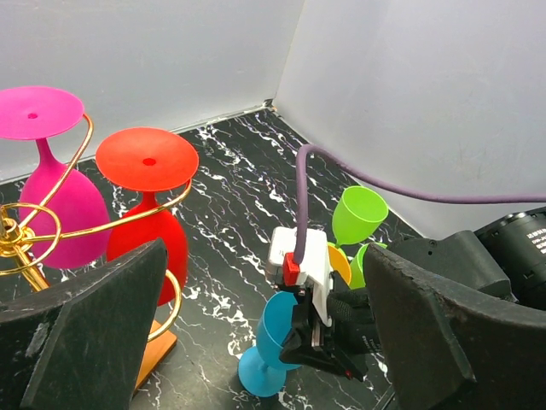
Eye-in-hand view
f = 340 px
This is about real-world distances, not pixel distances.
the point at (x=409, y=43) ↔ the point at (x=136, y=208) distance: 67.5 cm
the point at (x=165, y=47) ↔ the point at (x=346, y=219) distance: 51.5 cm
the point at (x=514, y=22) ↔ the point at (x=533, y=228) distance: 51.6 cm
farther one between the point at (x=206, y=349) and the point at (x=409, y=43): the point at (x=409, y=43)
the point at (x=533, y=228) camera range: 23.6 cm
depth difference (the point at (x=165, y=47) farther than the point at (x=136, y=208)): 40.6 cm
